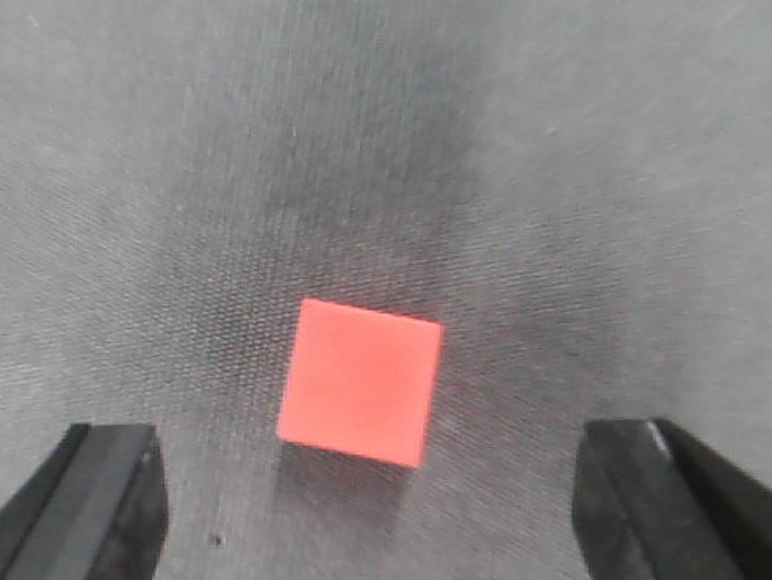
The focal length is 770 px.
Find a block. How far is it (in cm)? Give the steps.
Location: (362, 381)
Opposite edges: (289, 367), (433, 397)
Size in the image = √((433 - 289)² + (397 - 367)²) = 147 px
True size ≈ 3.5 cm
Distance from the camera = focal length × true size / size in the image = 770 × 3.5 / 147 = 18.3 cm
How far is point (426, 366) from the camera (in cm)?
18.2
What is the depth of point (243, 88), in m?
0.231
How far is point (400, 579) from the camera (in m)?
0.212
